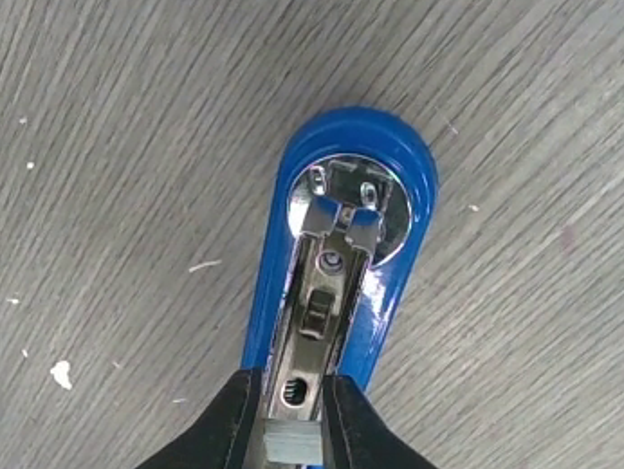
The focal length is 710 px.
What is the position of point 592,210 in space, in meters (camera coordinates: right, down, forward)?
(0.063, -0.005, 0.162)

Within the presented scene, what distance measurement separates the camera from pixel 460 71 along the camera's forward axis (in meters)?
0.154

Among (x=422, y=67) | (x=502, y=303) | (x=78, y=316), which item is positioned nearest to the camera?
(x=422, y=67)

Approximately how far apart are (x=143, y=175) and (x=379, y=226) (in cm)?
6.3

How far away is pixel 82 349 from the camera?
20.7cm

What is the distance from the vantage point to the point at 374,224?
0.153 meters

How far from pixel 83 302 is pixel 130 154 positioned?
0.162ft

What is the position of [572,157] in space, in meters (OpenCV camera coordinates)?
(0.057, -0.017, 0.158)

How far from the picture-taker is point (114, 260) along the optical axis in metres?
0.191

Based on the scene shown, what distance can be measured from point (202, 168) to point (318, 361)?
5.5cm

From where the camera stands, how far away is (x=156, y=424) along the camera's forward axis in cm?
21.6

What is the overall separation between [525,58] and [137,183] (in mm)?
95

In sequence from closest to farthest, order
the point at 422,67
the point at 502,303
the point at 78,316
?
the point at 422,67 < the point at 502,303 < the point at 78,316

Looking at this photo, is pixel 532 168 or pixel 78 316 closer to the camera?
pixel 532 168

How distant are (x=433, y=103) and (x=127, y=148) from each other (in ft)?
0.243

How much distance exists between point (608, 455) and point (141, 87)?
15.6 centimetres

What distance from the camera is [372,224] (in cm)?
15.2

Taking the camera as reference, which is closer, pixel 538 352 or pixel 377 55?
pixel 377 55

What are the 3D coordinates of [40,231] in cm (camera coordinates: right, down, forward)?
(-7.3, -0.1, 19.1)

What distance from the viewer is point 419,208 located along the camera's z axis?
0.160m

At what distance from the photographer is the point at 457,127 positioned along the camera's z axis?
15.9 cm

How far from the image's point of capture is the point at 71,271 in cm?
19.5
